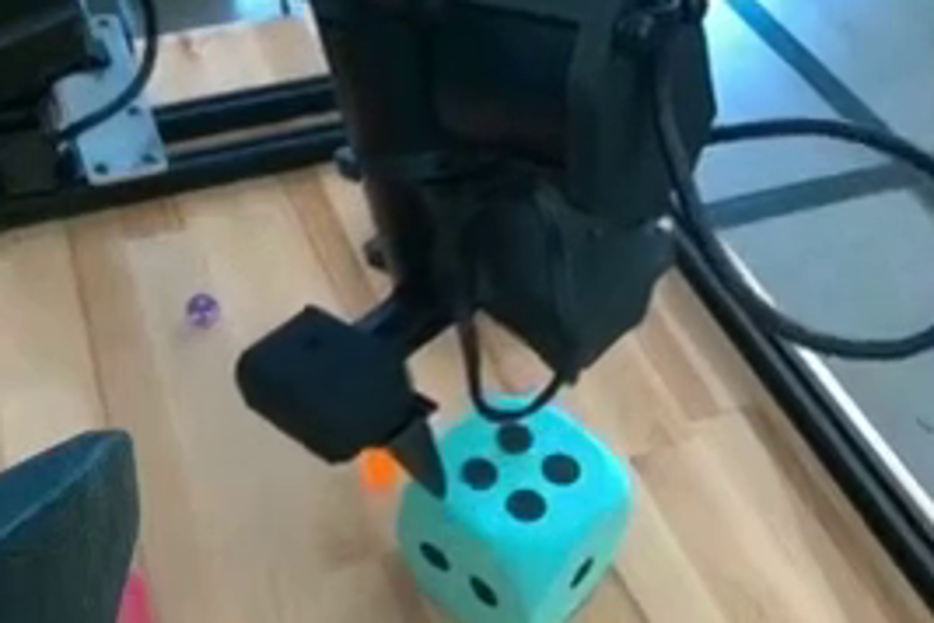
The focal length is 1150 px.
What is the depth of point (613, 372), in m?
0.650
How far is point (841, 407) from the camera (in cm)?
62.3
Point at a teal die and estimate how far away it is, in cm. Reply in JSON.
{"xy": [508, 544], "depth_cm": 47.3}
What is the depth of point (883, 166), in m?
2.197
